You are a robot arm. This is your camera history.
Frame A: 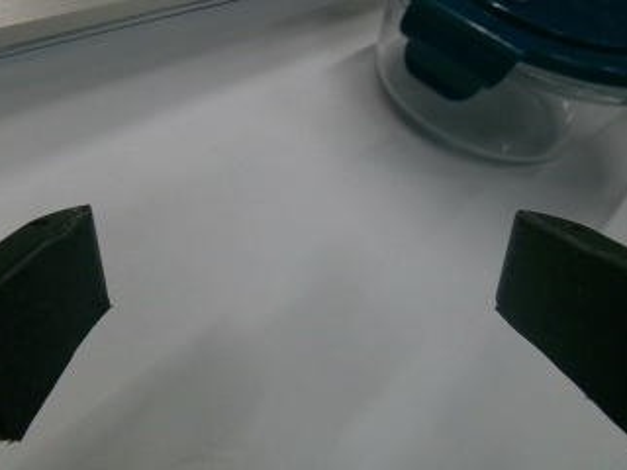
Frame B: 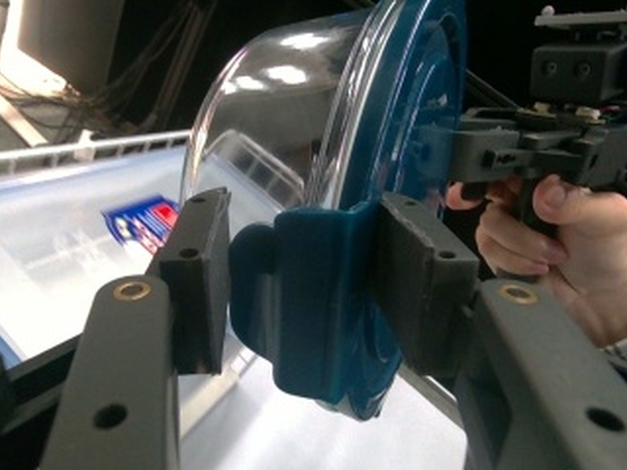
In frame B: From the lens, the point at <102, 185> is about 20.8 centimetres away.
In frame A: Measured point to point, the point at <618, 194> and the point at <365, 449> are 20.6 centimetres apart.
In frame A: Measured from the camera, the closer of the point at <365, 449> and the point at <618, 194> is the point at <365, 449>.
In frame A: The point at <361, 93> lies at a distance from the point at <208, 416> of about 18.9 centimetres.
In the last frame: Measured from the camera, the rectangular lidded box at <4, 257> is 15.3 centimetres away.
